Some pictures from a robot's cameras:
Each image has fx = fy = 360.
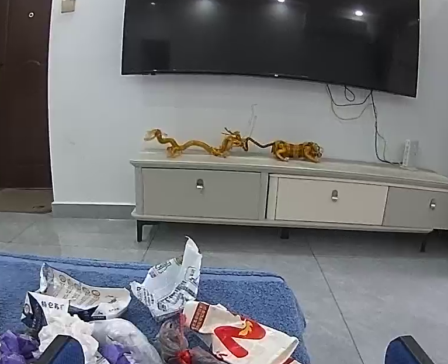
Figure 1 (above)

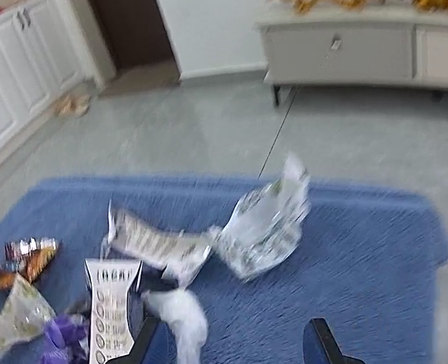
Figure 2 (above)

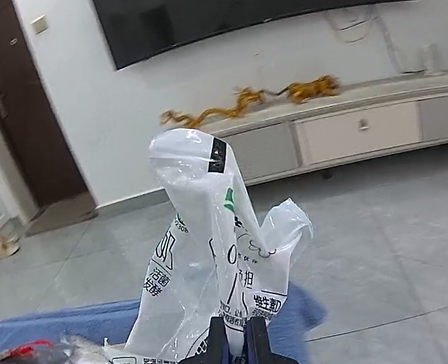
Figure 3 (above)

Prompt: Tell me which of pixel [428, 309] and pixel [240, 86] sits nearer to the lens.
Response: Pixel [428, 309]

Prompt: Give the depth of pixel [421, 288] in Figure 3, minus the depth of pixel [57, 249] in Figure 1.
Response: -2 ft

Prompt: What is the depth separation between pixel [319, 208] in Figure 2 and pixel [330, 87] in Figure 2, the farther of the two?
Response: 4 ft

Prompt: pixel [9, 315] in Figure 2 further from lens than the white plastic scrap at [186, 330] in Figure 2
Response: Yes

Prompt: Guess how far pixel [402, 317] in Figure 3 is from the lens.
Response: 3 ft

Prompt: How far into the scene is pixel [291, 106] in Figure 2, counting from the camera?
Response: 5 ft

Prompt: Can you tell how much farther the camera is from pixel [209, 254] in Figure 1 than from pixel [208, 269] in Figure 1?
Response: 4 ft

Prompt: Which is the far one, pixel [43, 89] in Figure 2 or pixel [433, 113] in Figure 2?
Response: Pixel [43, 89] in Figure 2

